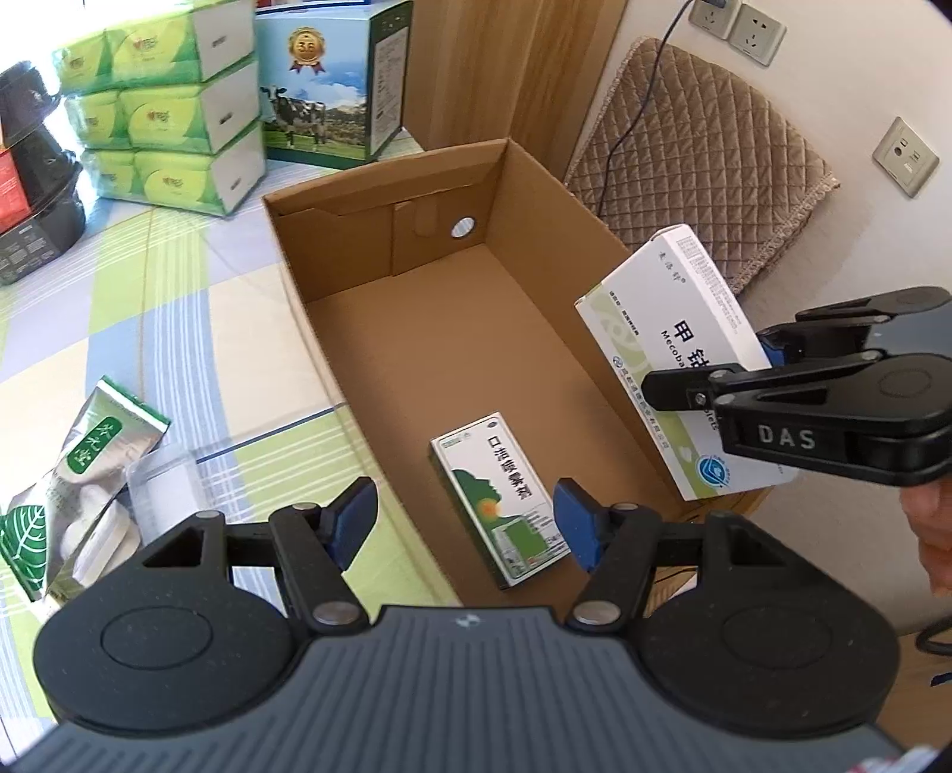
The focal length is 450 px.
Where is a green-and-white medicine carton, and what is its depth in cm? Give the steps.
Location: (503, 497)
Endpoints: (467, 516), (539, 479)
Size in the image = sqrt((539 - 467)^2 + (516 - 479)^2) = 81 px
Physical size ≈ 5.6 cm
Depth = focal length * physical size / size in the image = 450 * 5.6 / 81 = 31.1 cm
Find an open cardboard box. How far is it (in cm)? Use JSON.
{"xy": [334, 262], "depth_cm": 35.4}
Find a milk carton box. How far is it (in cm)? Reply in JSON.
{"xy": [334, 84], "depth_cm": 38.2}
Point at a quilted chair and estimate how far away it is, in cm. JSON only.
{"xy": [702, 155], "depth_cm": 56.9}
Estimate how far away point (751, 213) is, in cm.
53.1
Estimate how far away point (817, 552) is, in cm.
63.3
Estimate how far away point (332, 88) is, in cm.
38.7
